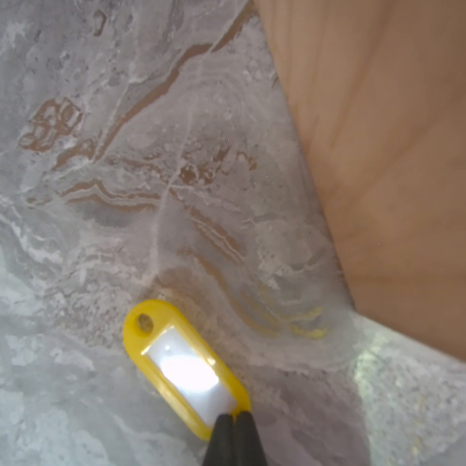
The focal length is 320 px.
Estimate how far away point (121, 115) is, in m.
0.114
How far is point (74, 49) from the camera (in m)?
0.118
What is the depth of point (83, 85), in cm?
11.7
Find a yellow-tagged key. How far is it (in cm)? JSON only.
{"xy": [171, 354], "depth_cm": 10.1}
